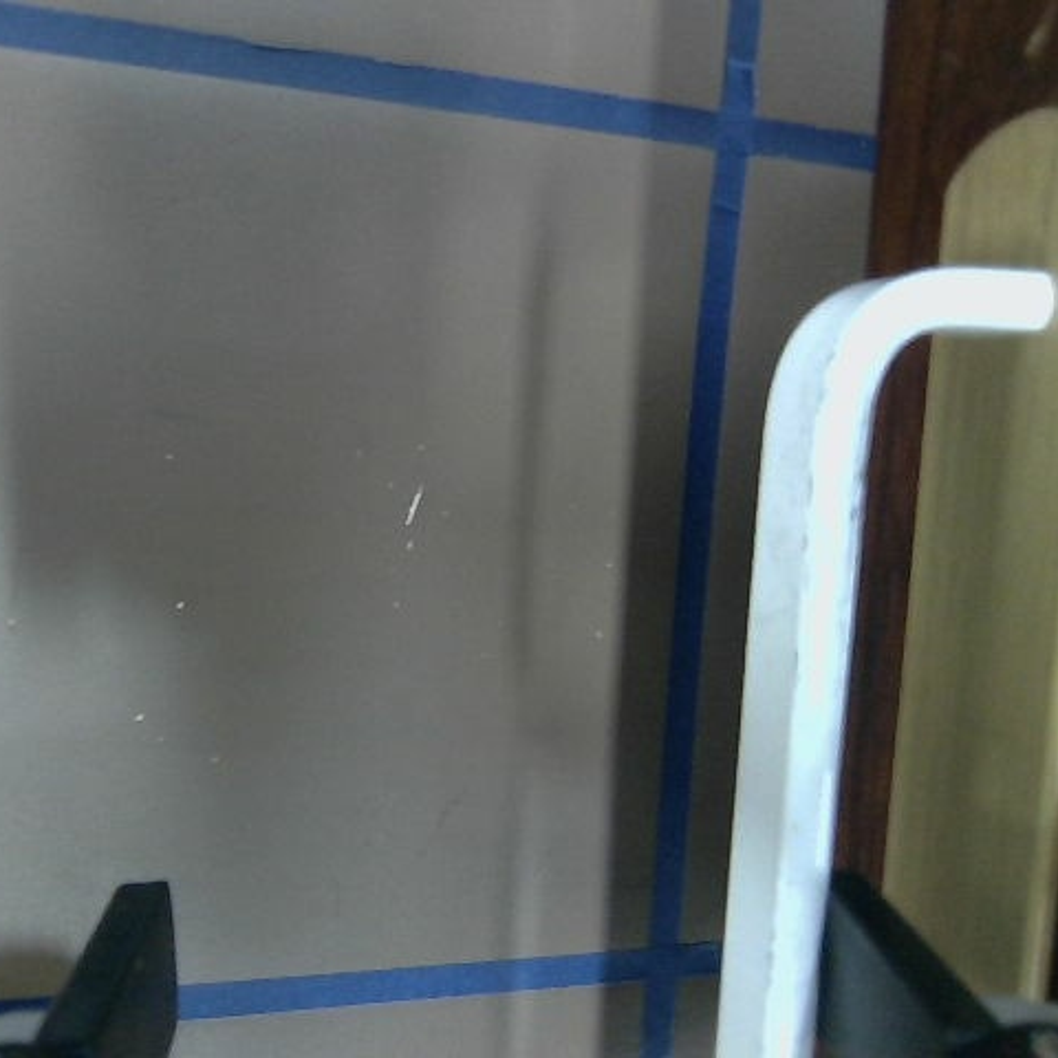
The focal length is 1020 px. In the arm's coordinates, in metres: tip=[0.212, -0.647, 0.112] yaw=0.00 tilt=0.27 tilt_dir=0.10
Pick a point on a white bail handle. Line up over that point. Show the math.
White bail handle: pixel (801, 664)
Where the gripper would land: (335, 715)
Offset right in the image ≈ 0.039 m
Offset up in the image ≈ 0.039 m
Image right, in the arm's axes = (cos(yaw), sin(yaw)) = (cos(0.00), sin(0.00)) = (1.000, 0.000)
Image up, in the arm's axes = (-sin(yaw), cos(yaw)) = (0.000, 1.000)
Move = offset right · image right + offset up · image up = 0.039 · (1.000, 0.000) + 0.039 · (0.000, 1.000) = (0.039, 0.039) m
Goal = tip + move = (0.212, -0.647) + (0.039, 0.039) = (0.251, -0.608) m
Length of the move = √(0.039² + 0.039²) = 0.055 m
Lined up before the move (within 0.02 m)? 0.055 ≥ 0.02, so no
